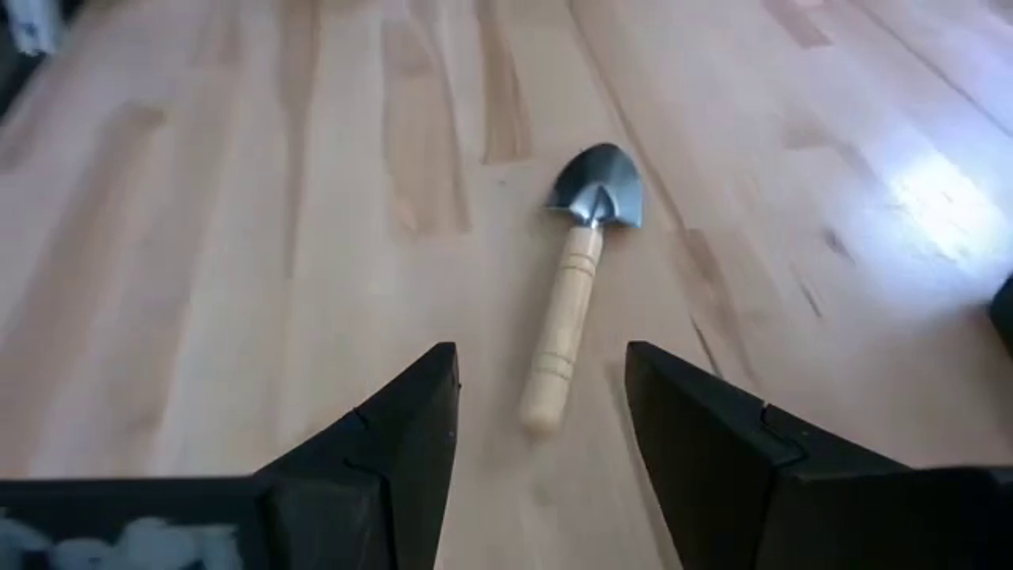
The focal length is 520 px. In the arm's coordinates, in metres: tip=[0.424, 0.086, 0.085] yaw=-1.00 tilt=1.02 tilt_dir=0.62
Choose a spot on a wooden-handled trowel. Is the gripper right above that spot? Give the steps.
Wooden-handled trowel: pixel (599, 189)
Going straight down, the gripper lands at: (554, 494)
Gap right in the picture ≈ 0.029 m
Gap up in the picture ≈ 0.140 m
Picture right, in the arm's axes = (cos(yaw), sin(yaw)) = (cos(-1.00), sin(-1.00)) = (0.540, -0.841)
Picture up, in the arm's axes = (-sin(yaw), cos(yaw)) = (0.841, 0.540)
Move = gap right * picture right + gap up * picture up = 0.029 * (0.540, -0.841) + 0.140 * (0.841, 0.540) = (0.133, 0.051) m
New position = tip + move = (0.424, 0.086) + (0.133, 0.051) = (0.557, 0.137) m
Length of the move = sqrt(0.133^2 + 0.051^2) = 0.142 m
Lined up (within 0.02 m)? 0.142 >= 0.02, so no
